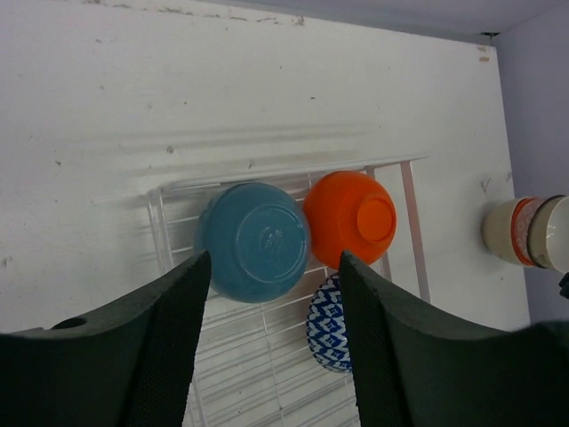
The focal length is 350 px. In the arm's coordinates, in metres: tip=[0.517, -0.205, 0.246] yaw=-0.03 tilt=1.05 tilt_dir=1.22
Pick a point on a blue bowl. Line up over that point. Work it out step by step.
Blue bowl: at (253, 231)
Spot straight below the gripper: (167, 264)
Error right in the image ≈ 0.053 m
Error up in the image ≈ 0.030 m
Image right, in the arm's axes = (cos(yaw), sin(yaw)) = (cos(-0.03), sin(-0.03)) = (1.000, -0.030)
Image up, in the arm's axes = (-sin(yaw), cos(yaw)) = (0.030, 1.000)
Move = error right × image right + error up × image up = 0.053 × (1.000, -0.030) + 0.030 × (0.030, 1.000) = (0.054, 0.028) m
Goal = tip + move = (0.517, -0.205) + (0.054, 0.028) = (0.571, -0.177) m
Distance to move = √(0.054² + 0.028²) = 0.061 m
Already lined up (within 0.02 m)? 0.061 ≥ 0.02, so no
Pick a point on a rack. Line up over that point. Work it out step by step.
Rack: at (258, 374)
Spot straight below the gripper: (167, 264)
Error right in the image ≈ 0.106 m
Error up in the image ≈ -0.124 m
Image right, in the arm's axes = (cos(yaw), sin(yaw)) = (cos(-0.03), sin(-0.03)) = (1.000, -0.030)
Image up, in the arm's axes = (-sin(yaw), cos(yaw)) = (0.030, 1.000)
Move = error right × image right + error up × image up = 0.106 × (1.000, -0.030) + (-0.124) × (0.030, 1.000) = (0.102, -0.127) m
Goal = tip + move = (0.517, -0.205) + (0.102, -0.127) = (0.619, -0.332) m
Distance to move = √(0.102² + (-0.127)²) = 0.163 m
Already lined up (within 0.02 m)? 0.163 ≥ 0.02, so no
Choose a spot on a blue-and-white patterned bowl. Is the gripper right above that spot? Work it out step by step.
Blue-and-white patterned bowl: at (326, 335)
Spot straight below the gripper: (167, 264)
Error right in the image ≈ 0.147 m
Error up in the image ≈ -0.072 m
Image right, in the arm's axes = (cos(yaw), sin(yaw)) = (cos(-0.03), sin(-0.03)) = (1.000, -0.030)
Image up, in the arm's axes = (-sin(yaw), cos(yaw)) = (0.030, 1.000)
Move = error right × image right + error up × image up = 0.147 × (1.000, -0.030) + (-0.072) × (0.030, 1.000) = (0.145, -0.076) m
Goal = tip + move = (0.517, -0.205) + (0.145, -0.076) = (0.662, -0.281) m
Distance to move = √(0.145² + (-0.076)²) = 0.164 m
Lined up (within 0.02 m)? 0.164 ≥ 0.02, so no
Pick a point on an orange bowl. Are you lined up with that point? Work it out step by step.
Orange bowl: at (348, 208)
Spot straight below the gripper: (167, 264)
Error right in the image ≈ 0.151 m
Error up in the image ≈ 0.056 m
Image right, in the arm's axes = (cos(yaw), sin(yaw)) = (cos(-0.03), sin(-0.03)) = (1.000, -0.030)
Image up, in the arm's axes = (-sin(yaw), cos(yaw)) = (0.030, 1.000)
Move = error right × image right + error up × image up = 0.151 × (1.000, -0.030) + 0.056 × (0.030, 1.000) = (0.153, 0.051) m
Goal = tip + move = (0.517, -0.205) + (0.153, 0.051) = (0.670, -0.154) m
Distance to move = √(0.153² + 0.051²) = 0.161 m
Lined up (within 0.02 m)? 0.161 ≥ 0.02, so no
